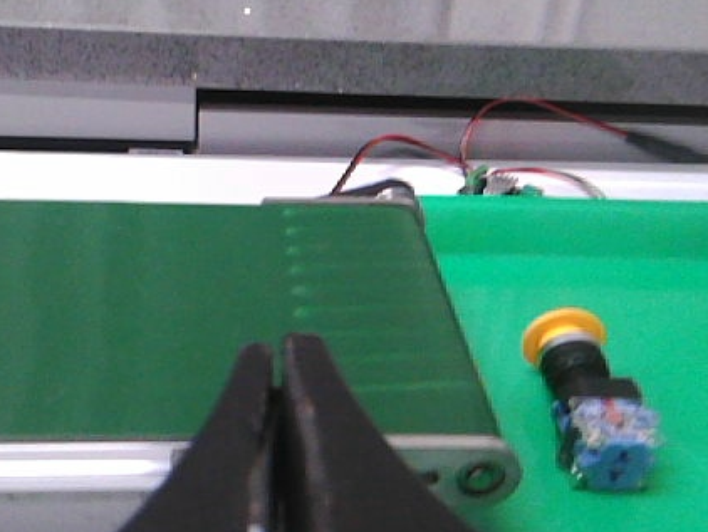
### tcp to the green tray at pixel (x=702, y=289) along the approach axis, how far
32.2 cm

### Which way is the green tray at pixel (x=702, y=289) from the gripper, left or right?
right

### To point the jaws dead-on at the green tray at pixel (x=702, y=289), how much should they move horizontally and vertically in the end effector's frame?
right 23.6 cm; down 15.2 cm

